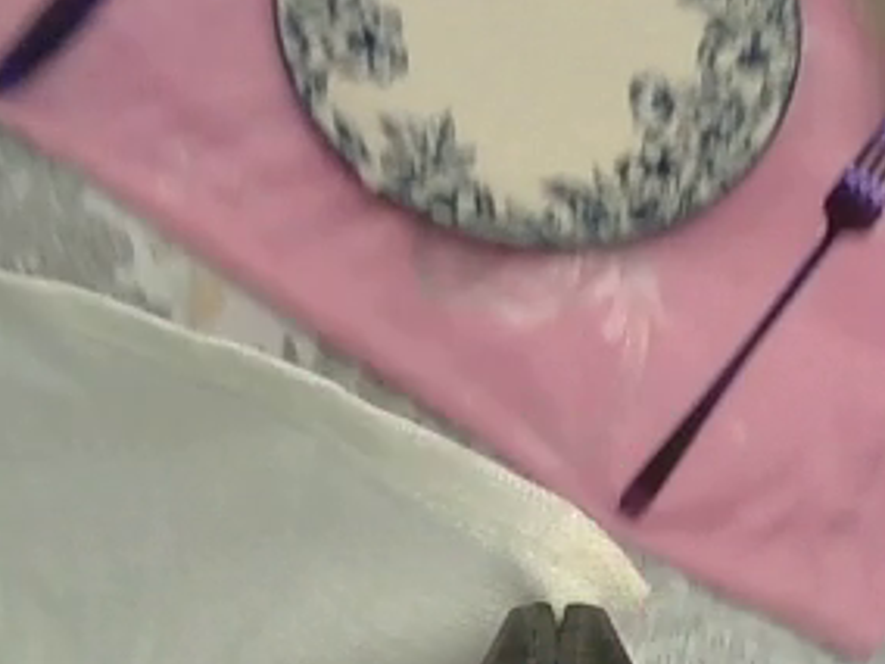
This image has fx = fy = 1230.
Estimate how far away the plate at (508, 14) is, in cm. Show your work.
Physical size ≈ 21.6 cm
Endpoints: (278, 14), (799, 14)
Size in pixels = 799 - 278 = 521 px
Depth = focal length · physical size / size in pixels = 1230 · 21.6 / 521 = 51.0 cm
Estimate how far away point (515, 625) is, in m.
0.136
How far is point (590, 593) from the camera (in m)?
0.150
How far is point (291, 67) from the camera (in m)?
0.476
